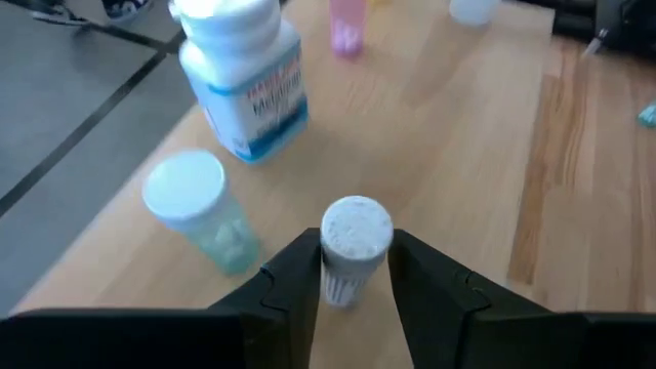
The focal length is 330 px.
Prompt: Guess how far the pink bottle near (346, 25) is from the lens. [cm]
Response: The camera is 21.7 cm from the pink bottle near (346, 25).

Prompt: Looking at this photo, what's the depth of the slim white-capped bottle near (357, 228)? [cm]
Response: About 8.9 cm.

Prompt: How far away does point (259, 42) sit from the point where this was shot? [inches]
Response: The camera is 5.3 in from point (259, 42).

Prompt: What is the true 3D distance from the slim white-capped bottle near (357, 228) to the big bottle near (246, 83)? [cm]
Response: About 8.7 cm.

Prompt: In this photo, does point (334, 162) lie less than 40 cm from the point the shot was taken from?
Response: yes

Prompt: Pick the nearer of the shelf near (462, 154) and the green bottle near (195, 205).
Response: The green bottle is the nearer one.

